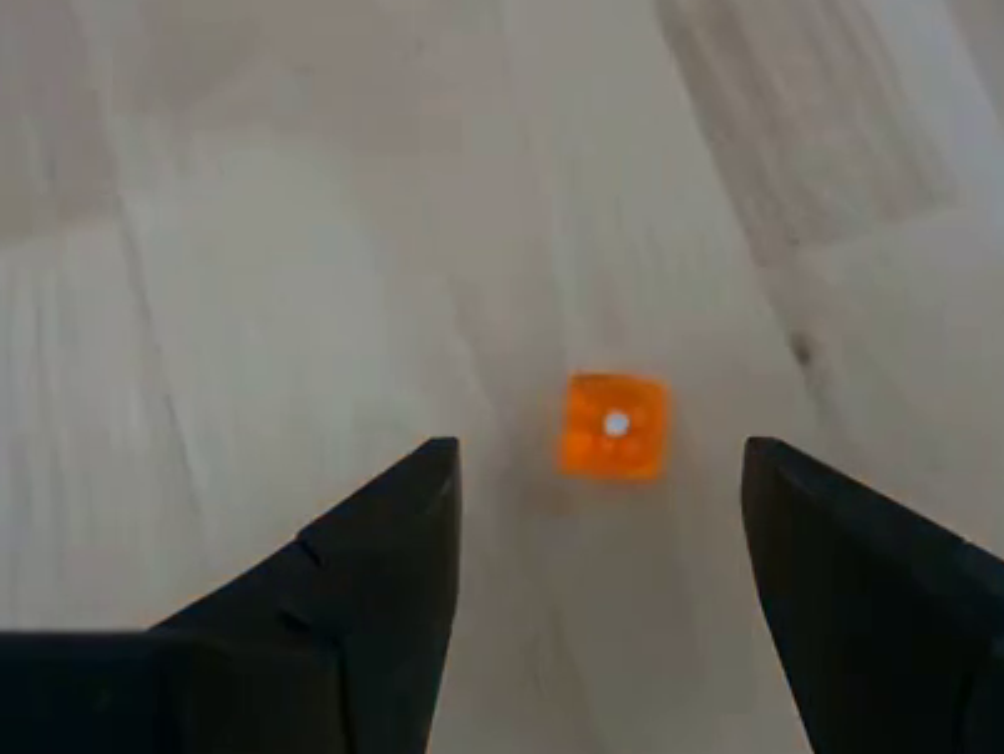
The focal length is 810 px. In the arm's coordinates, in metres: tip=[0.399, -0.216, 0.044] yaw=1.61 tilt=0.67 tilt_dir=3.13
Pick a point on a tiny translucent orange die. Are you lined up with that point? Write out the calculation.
Tiny translucent orange die: pixel (615, 425)
Spot straight below the gripper: (574, 502)
Gap right in the picture ≈ 0.006 m
Gap up in the picture ≈ 0.012 m
Picture right, in the arm's axes = (cos(yaw), sin(yaw)) = (cos(1.61), sin(1.61)) = (-0.039, 0.999)
Picture up, in the arm's axes = (-sin(yaw), cos(yaw)) = (-0.999, -0.039)
Move = gap right × picture right + gap up × picture up = 0.006 × (-0.039, 0.999) + 0.012 × (-0.999, -0.039) = (-0.012, 0.006) m
New position = tip + move = (0.399, -0.216) + (-0.012, 0.006) = (0.387, -0.210) m
Length of the move = √((-0.012)² + 0.006²) = 0.013 m
Lined up (within 0.02 m)? 0.013 < 0.02, so yes
